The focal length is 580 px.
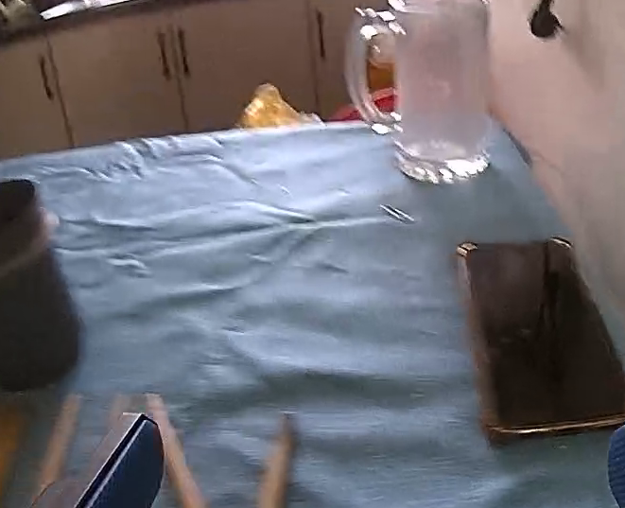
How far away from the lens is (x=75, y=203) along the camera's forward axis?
1.701 ft

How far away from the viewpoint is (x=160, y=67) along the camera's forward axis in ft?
4.891

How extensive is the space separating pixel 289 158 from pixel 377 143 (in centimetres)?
8.9

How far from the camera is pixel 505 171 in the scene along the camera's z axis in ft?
1.613

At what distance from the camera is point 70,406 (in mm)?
303

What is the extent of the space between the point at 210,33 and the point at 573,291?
1.337 m

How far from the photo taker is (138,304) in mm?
378

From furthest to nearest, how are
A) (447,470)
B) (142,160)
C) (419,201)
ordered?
(142,160) → (419,201) → (447,470)

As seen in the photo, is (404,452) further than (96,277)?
No

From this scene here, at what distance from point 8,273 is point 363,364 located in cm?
19.8

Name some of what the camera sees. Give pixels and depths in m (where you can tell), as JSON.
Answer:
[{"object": "dark utensil holder", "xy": [4, 285], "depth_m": 0.280}, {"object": "glass mug", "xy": [434, 96]}, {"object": "black phone", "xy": [538, 341], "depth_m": 0.297}]

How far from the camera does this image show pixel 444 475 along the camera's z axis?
0.243 meters

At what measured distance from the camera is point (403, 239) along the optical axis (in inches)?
16.19

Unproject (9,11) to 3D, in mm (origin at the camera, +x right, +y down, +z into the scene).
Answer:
(-1106, -850, 1746)

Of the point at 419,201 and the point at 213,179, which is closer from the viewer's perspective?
the point at 419,201

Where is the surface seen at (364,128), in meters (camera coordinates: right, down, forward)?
(0.053, -0.132, 0.600)

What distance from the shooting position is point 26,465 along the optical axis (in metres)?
0.267

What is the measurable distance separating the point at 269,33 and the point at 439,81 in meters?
1.100
